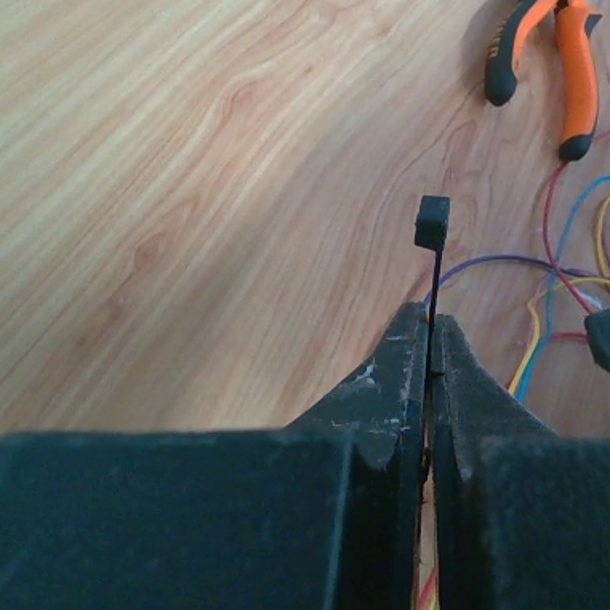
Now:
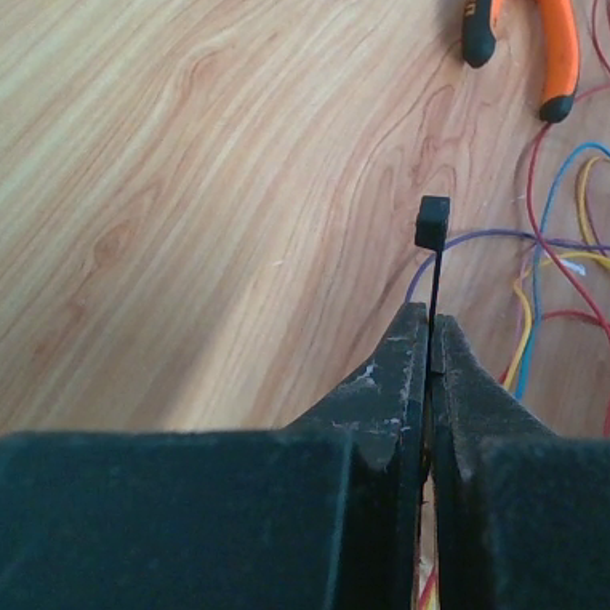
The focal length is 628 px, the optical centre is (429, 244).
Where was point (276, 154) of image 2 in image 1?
[306, 177]
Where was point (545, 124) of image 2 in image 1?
[563, 161]
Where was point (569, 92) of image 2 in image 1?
[587, 131]
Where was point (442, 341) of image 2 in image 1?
on the gripper
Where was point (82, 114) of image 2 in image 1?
[132, 132]
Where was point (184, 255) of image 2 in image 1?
[217, 264]
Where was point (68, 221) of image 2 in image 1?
[113, 227]
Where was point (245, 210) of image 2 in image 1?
[275, 226]
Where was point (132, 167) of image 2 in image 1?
[173, 181]
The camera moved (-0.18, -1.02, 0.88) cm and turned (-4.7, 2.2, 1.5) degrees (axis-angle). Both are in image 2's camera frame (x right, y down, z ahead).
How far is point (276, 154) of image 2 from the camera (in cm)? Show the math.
Same point in image 1: (306, 177)
Lens distortion: small
Corrected for the turn = (306, 177) rotated by (4.7, -2.2, -1.5) degrees = (277, 127)
Parallax in y = 127 − 154 = -27 px
Pixels from centre = 127 − 244 = -117 px
Depth = (focal length × move down − pixels from centre × move ahead) / parallax = (628 × (-1.02) − (-117) × 0.88) / (-27) = (-640.56 − (-102.96)) / (-27) = -537.6 / (-27) = 19.9 cm
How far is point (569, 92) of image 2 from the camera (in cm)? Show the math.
Same point in image 1: (587, 131)
Lens distortion: small
Corrected for the turn = (587, 131) rotated by (4.7, -2.2, -1.5) degrees = (561, 74)
Parallax in y = 74 − 92 = -18 px
Pixels from centre = 74 − 244 = -170 px
Depth = (focal length × move down − pixels from centre × move ahead) / parallax = (628 × (-1.02) − (-170) × 0.88) / (-18) = (-640.56 − (-149.6)) / (-18) = -490.96 / (-18) = 27.3 cm
